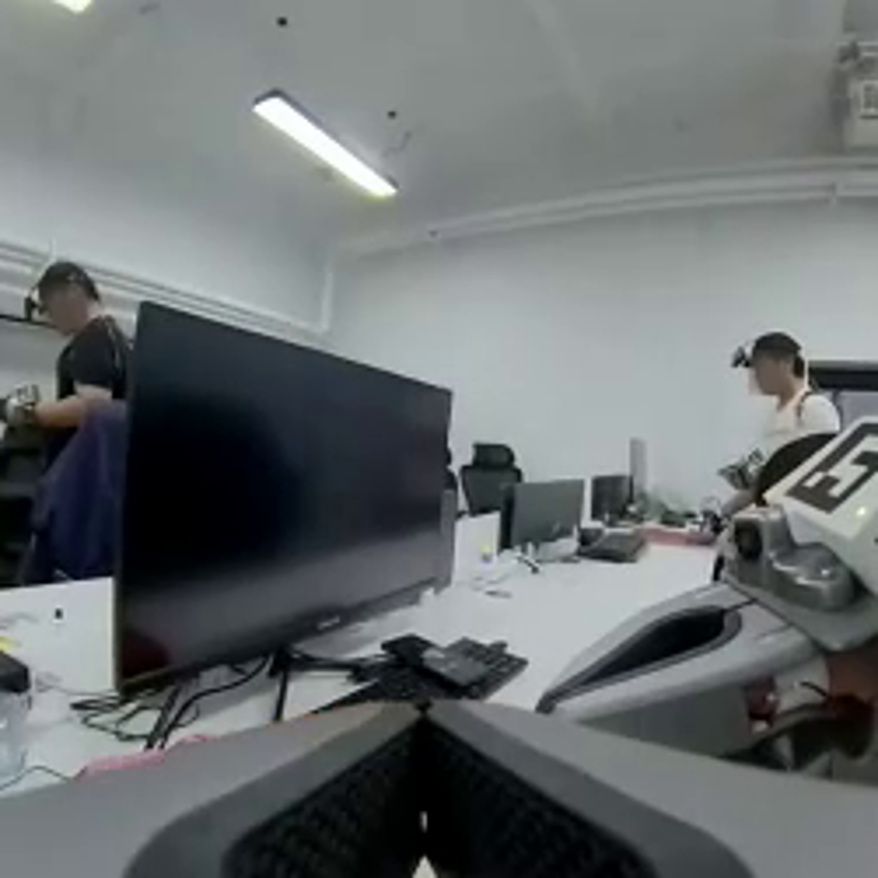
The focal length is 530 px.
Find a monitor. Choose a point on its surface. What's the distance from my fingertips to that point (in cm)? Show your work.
Where the fingertips would meet: pixel (456, 688), depth ≈ 11.0 cm
Monitor: pixel (288, 505), depth ≈ 62.2 cm
Ahead = object depth - fingertip depth = 62.2 - 11.0 = 51.2 cm
Right of the fingertips ≈ -16.5 cm
Down from the fingertips ≈ 2.0 cm
Straight-line distance = √(ahead² + right² + down²) = √(51.2² + (-16.5)² + 2.0²) = 53.8 cm
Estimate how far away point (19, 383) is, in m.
3.04
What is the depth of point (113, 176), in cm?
309.4
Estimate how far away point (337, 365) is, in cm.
68.0
